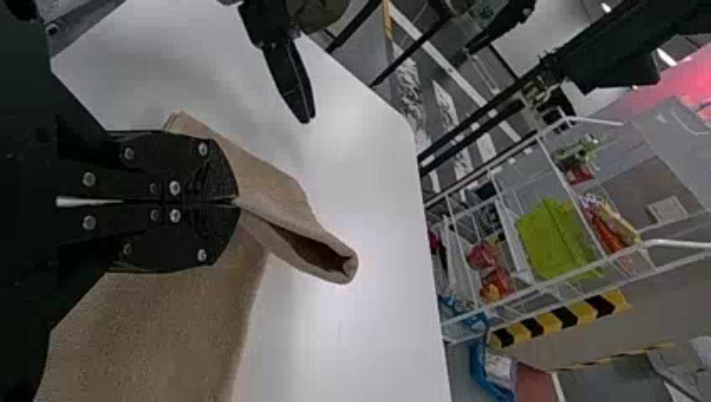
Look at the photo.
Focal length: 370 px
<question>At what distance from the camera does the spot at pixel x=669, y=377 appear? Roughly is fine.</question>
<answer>17 ft</answer>
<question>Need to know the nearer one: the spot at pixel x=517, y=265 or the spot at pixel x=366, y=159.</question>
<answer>the spot at pixel x=366, y=159</answer>
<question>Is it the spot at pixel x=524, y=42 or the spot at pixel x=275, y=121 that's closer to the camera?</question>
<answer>the spot at pixel x=275, y=121</answer>
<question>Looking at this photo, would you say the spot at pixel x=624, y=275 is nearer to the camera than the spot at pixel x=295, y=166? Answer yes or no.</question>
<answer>no</answer>
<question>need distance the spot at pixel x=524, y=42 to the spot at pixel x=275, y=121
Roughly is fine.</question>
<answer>30 ft</answer>
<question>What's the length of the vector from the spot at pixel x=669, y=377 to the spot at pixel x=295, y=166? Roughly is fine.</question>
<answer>23 ft</answer>
